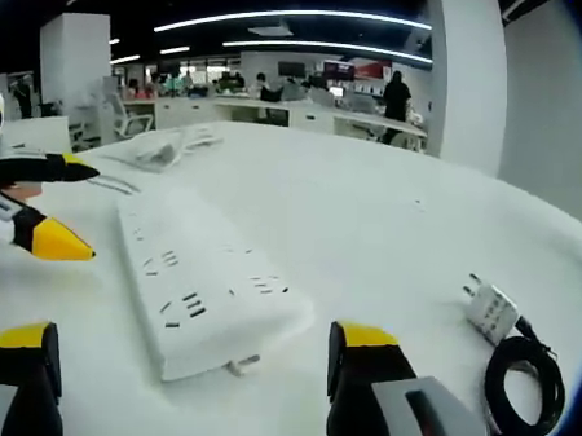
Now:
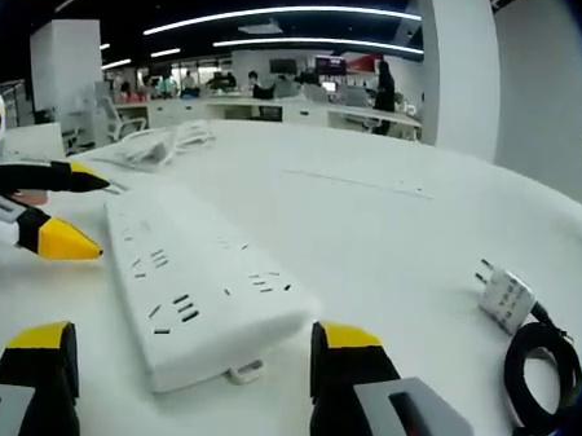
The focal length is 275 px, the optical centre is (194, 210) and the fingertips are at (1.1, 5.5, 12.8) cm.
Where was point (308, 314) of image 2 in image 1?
[305, 315]
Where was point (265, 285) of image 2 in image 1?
[266, 287]
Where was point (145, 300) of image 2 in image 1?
[156, 297]
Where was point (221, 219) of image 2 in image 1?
[228, 223]
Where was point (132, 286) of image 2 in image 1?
[144, 283]
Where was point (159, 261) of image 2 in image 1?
[170, 261]
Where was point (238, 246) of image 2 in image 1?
[242, 250]
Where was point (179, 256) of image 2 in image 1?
[187, 257]
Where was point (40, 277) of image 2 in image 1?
[37, 275]
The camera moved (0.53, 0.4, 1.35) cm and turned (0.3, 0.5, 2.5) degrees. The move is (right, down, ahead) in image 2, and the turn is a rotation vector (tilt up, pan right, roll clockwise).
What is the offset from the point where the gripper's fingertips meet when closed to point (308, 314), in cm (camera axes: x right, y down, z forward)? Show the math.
Match in image 1: (305, 315)
Lens distortion: too large to triangulate
Estimated depth: about 12.2 cm
Right of the camera: about 5.7 cm
Down from the camera: about 5.2 cm
From the fingertips = (right, down, depth) - fingertips = (5.7, 5.2, 12.2) - (1.1, 5.5, 12.8) = (4.6, -0.3, -0.6) cm
Would the fingertips close on that exact spot? maybe
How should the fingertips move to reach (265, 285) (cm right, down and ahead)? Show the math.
Match in image 1: (266, 287)
Lens distortion: small
Corrected for the turn = (266, 287) rotated by (-0.3, -0.5, -2.5) degrees = (267, 285)
Disparity in x = 267 - 265 = 2 px, too small to triangulate
Estimated depth: about 13.5 cm
Right of the camera: about 3.7 cm
Down from the camera: about 3.9 cm
From the fingertips = (right, down, depth) - fingertips = (3.7, 3.9, 13.5) - (1.1, 5.5, 12.8) = (2.6, -1.6, 0.7) cm
Would the fingertips close on that exact spot? maybe
